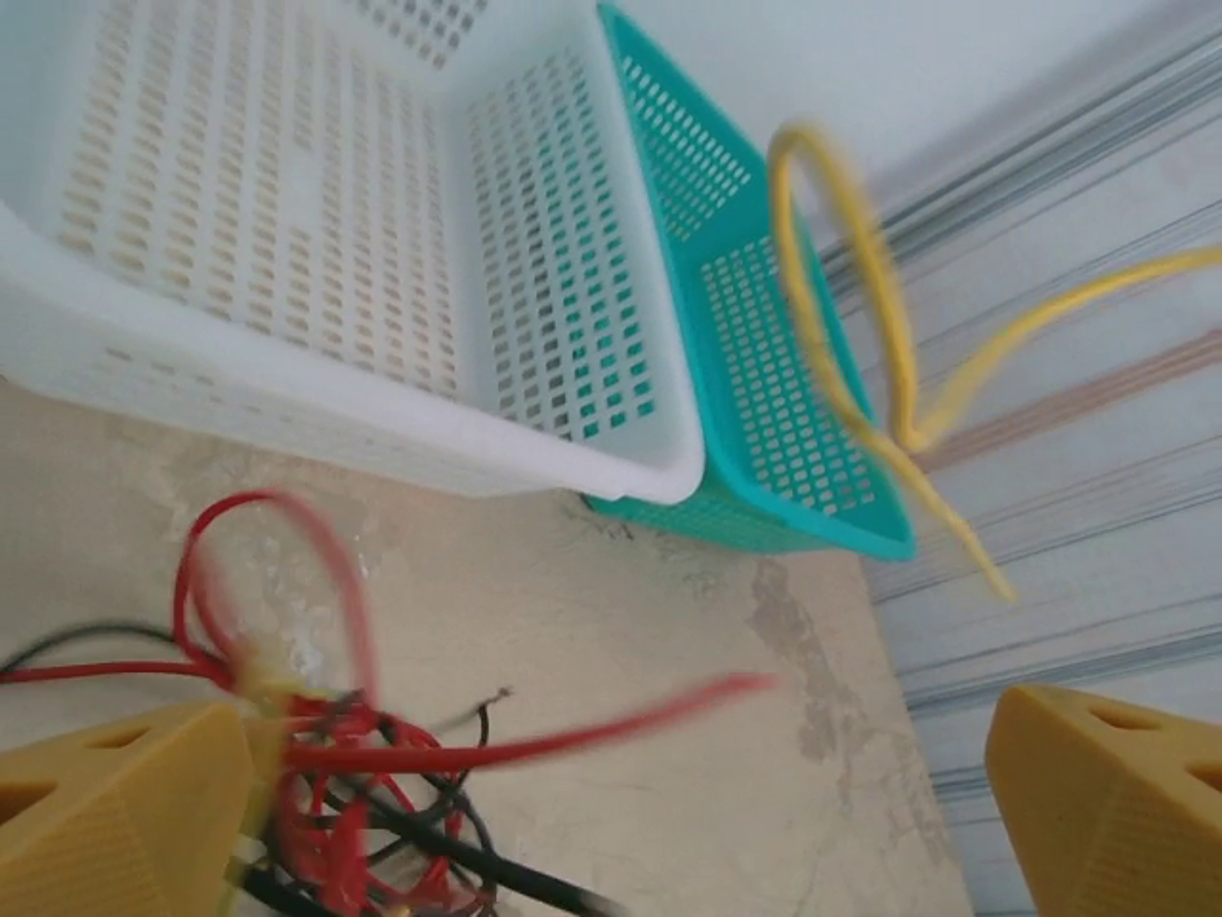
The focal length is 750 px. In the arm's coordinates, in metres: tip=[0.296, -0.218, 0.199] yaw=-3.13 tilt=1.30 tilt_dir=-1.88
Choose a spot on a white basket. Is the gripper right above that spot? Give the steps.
White basket: pixel (333, 230)
Spot straight below the gripper: (59, 891)
Offset right in the picture ~ -0.007 m (measured parallel to the ground, though from here the point appears right of the landing spot)
Offset up in the picture ~ 0.266 m
Picture right, in the arm's axes = (cos(yaw), sin(yaw)) = (cos(-3.13), sin(-3.13)) = (-1.000, -0.012)
Picture up, in the arm's axes = (-sin(yaw), cos(yaw)) = (0.012, -1.000)
Move = offset right * picture right + offset up * picture up = -0.007 * (-1.000, -0.012) + 0.266 * (0.012, -1.000) = (0.010, -0.266) m
Goal = tip + move = (0.296, -0.218) + (0.010, -0.266) = (0.306, -0.484) m
Length of the move = sqrt(0.010**2 + (-0.266)**2) = 0.266 m
Lined up (within 0.02 m)? 0.266 >= 0.02, so no
